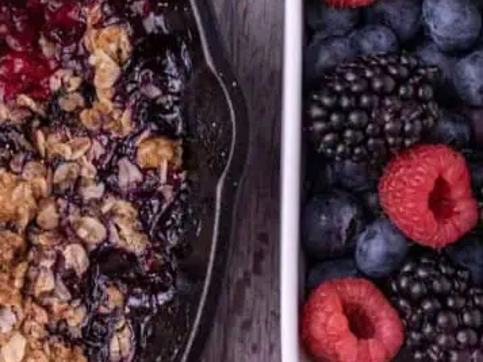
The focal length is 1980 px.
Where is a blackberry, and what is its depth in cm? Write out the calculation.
Pixel: (372, 108)
Edge pixels: (310, 135), (436, 79)
Apparent size = √((436 − 310)² + (135 − 79)²) = 138 px
Physical size ≈ 2.8 cm
Distance = focal length × physical size ÷ apparent size = 1980 × 2.8 ÷ 138 = 40.2 cm
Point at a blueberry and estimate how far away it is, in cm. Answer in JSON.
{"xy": [451, 18], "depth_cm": 41.2}
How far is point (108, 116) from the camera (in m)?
0.425
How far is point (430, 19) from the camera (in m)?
0.416
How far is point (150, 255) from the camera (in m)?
0.423
